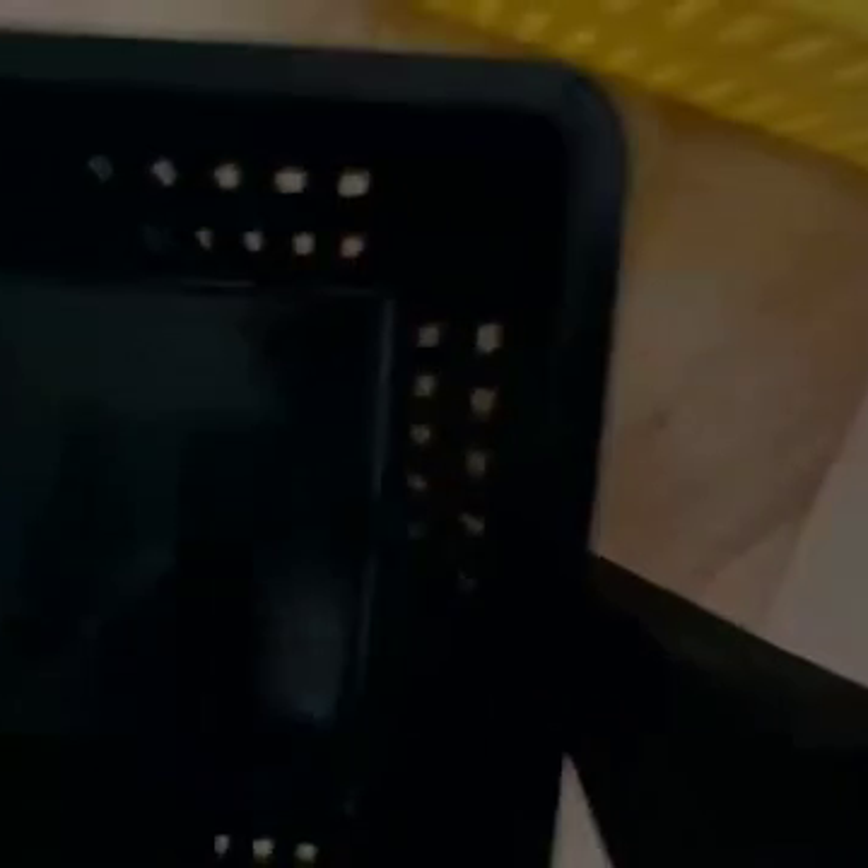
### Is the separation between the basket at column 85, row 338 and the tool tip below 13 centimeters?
Yes

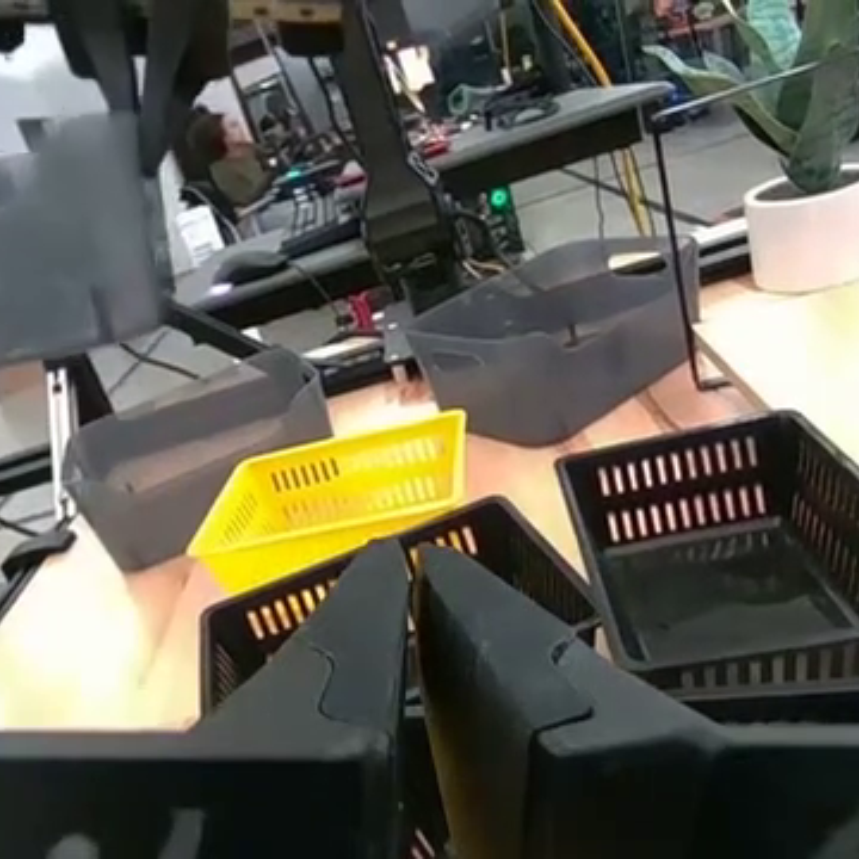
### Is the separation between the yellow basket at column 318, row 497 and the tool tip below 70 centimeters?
Yes

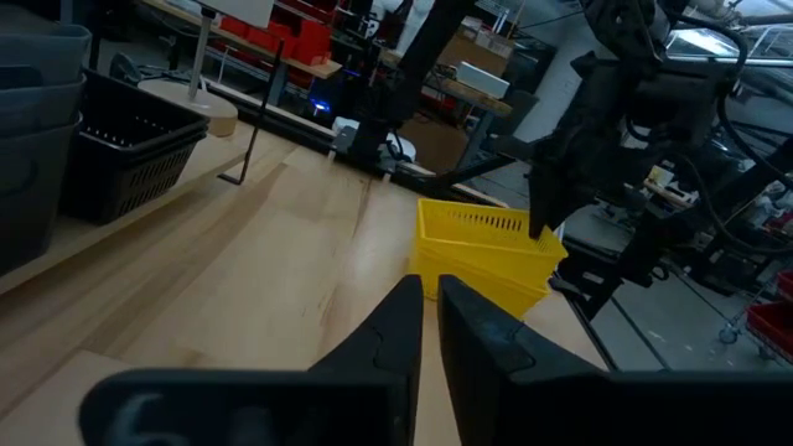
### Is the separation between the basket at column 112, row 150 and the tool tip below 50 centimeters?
Yes

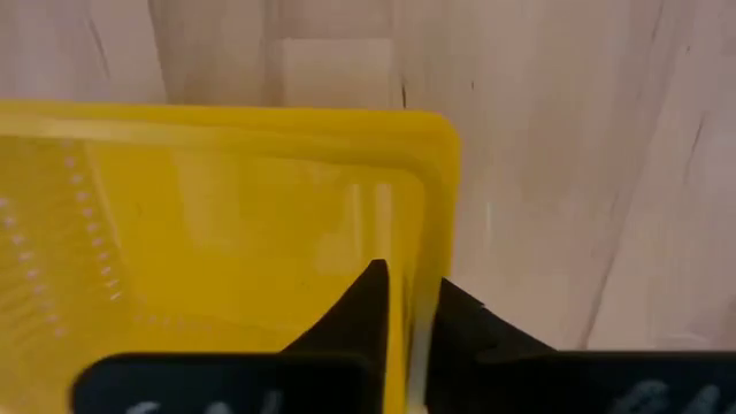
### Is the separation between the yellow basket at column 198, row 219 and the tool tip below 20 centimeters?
Yes

